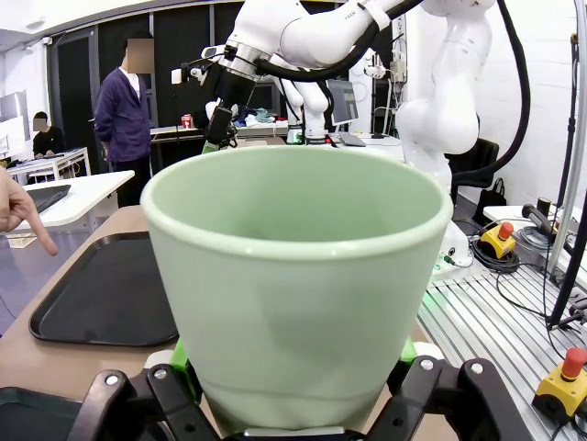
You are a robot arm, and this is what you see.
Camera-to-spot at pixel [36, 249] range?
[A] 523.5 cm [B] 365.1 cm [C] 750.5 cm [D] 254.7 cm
[D] 254.7 cm
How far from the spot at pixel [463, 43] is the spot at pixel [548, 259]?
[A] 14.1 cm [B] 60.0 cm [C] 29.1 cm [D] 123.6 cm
[B] 60.0 cm
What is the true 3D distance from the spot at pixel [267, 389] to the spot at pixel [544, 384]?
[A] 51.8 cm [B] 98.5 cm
[A] 51.8 cm
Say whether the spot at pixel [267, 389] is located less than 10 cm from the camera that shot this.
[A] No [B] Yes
[B] Yes
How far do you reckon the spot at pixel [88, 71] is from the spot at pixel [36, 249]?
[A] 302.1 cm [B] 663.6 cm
[A] 302.1 cm
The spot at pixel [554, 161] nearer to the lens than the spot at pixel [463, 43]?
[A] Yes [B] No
[B] No
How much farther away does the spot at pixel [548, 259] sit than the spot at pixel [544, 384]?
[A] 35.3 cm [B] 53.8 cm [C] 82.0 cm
[A] 35.3 cm
